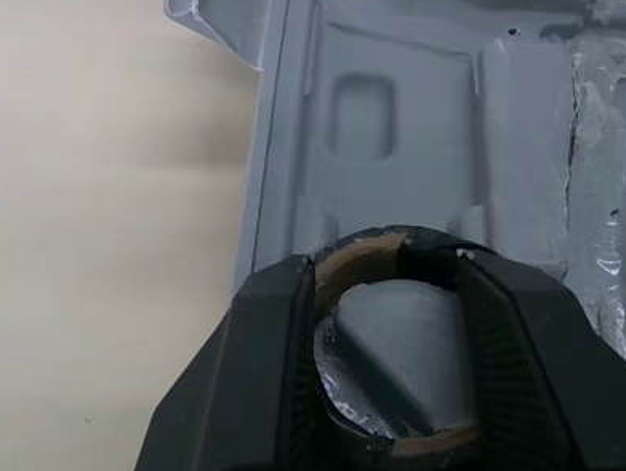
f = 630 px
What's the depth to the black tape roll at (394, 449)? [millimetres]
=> It's about 92mm away.
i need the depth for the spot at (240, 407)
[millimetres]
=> That's 66mm.
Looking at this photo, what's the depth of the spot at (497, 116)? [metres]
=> 0.121m or so.
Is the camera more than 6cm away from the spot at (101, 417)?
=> Yes.
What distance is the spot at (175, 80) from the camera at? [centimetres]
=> That's 14.9cm.
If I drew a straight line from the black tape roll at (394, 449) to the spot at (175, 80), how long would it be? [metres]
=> About 0.099m, straight-line.
